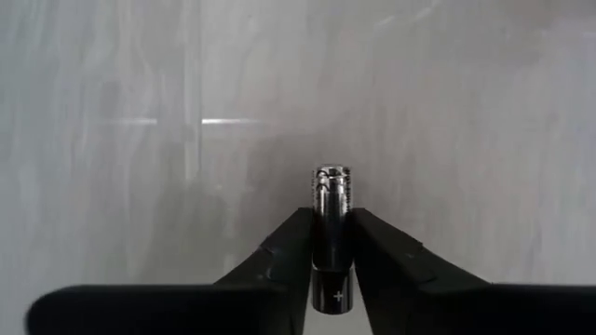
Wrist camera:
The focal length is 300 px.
the small battery located at 332,232 how wide
Measure in millimetres.
Answer:
10 mm
What does the small battery located at 332,232 measure lengthwise?
A: 23 mm B: 45 mm
Answer:
B: 45 mm
What is the depth value of the small battery located at 332,232?
A: 90 mm B: 144 mm
Answer:
A: 90 mm
